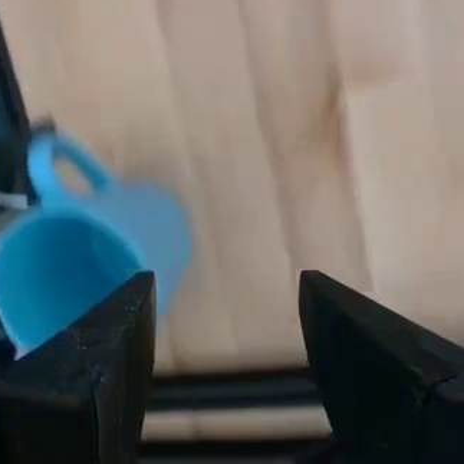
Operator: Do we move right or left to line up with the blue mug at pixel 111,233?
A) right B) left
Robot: B
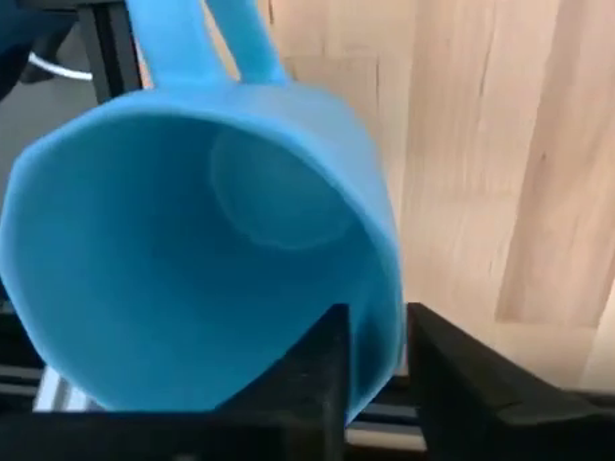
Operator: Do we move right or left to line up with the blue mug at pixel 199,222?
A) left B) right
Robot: A
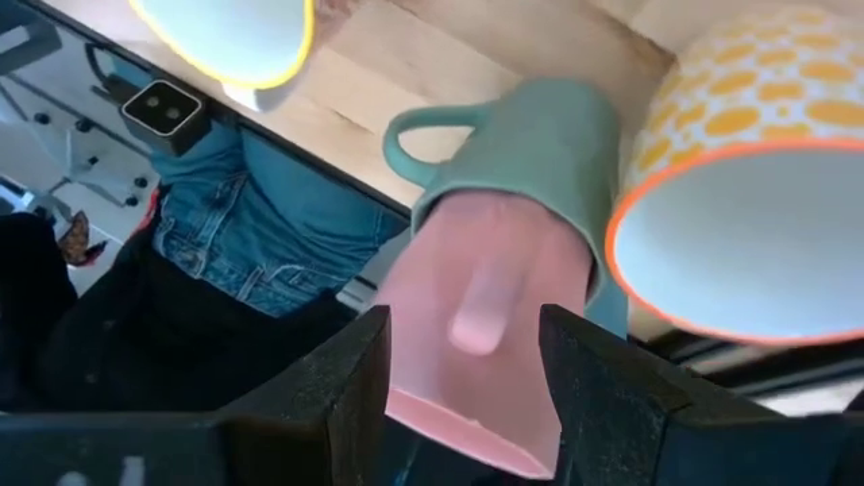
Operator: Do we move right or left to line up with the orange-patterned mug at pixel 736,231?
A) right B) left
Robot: A
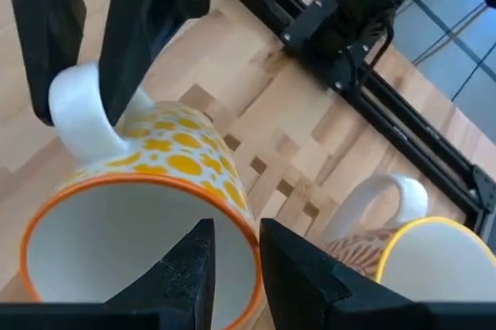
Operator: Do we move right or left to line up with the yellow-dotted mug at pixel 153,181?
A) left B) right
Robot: A
